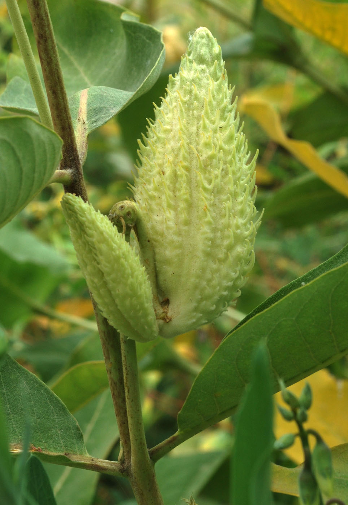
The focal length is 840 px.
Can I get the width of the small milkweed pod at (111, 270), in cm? 1.8 cm
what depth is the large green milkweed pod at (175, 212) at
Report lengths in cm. 26.9 cm
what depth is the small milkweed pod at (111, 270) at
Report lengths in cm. 25.5 cm
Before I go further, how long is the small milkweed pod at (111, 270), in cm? 5.1 cm
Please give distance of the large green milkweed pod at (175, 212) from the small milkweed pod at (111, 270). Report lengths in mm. 30 mm
